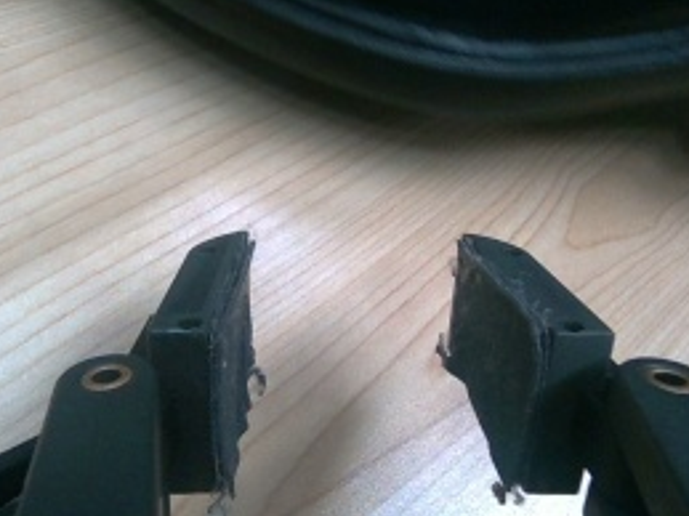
hey which is further back, the spot at 73,402 or the spot at 184,142
Answer: The spot at 184,142
hey which is further back, the spot at 190,426 or the spot at 565,67
Answer: The spot at 565,67
hey which is further back, the spot at 426,105 or the spot at 182,323
Answer: The spot at 426,105
What's the range from the camera to the spot at 288,3?
Answer: 13.3 centimetres
Any idea how far the spot at 182,323 is from the spot at 73,402?
Answer: 1.6 centimetres
